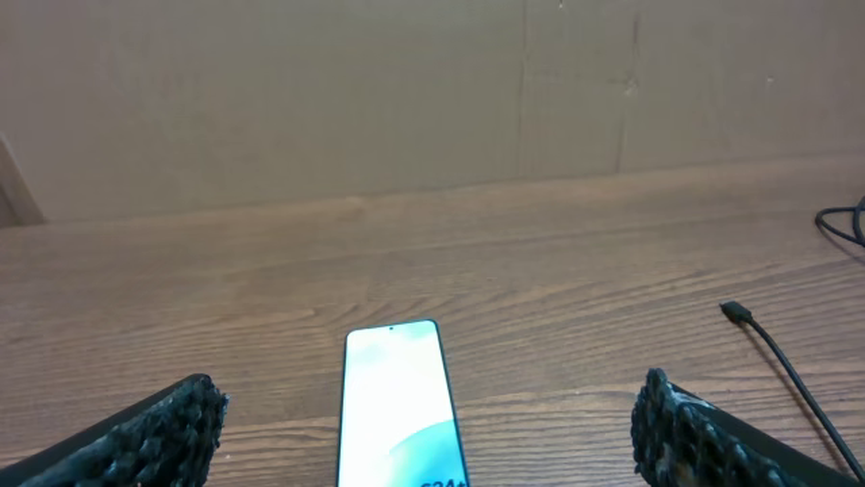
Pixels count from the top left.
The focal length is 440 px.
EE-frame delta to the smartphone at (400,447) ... Left 1.9 cm, down 15.5 cm, forward 11.4 cm
